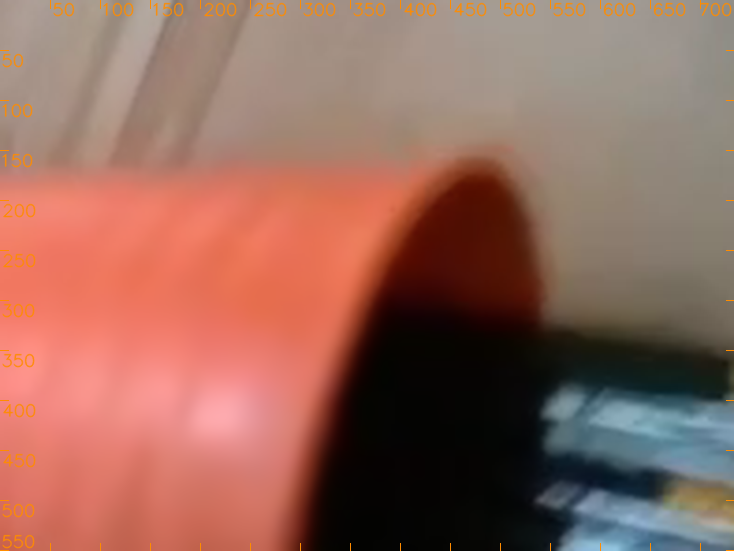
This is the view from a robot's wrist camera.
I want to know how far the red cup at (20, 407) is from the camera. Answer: I'd estimate 122 millimeters.
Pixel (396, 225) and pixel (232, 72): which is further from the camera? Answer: That's pixel (232, 72).
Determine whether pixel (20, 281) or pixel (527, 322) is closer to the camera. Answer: Pixel (20, 281) is in front.
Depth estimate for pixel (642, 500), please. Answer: It's roughly 173 millimeters from the lens.
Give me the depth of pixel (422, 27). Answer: Close to 180 millimeters.
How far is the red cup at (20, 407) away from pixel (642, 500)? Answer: About 91 millimeters apart.
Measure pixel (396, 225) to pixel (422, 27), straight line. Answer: About 68 millimeters.
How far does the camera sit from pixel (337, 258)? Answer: Estimated at 116 millimeters.
